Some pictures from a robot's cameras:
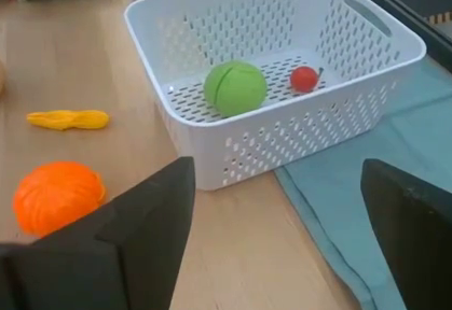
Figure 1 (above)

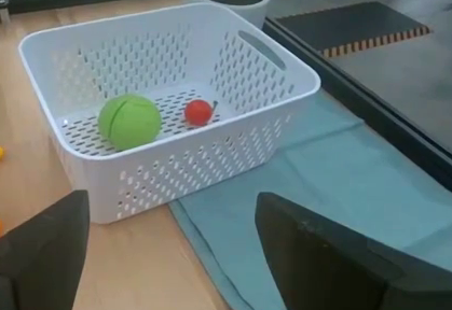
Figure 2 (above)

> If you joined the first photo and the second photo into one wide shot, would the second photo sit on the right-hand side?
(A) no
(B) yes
B
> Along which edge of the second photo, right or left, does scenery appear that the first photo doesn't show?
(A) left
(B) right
B
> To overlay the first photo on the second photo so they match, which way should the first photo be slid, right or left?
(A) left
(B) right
A
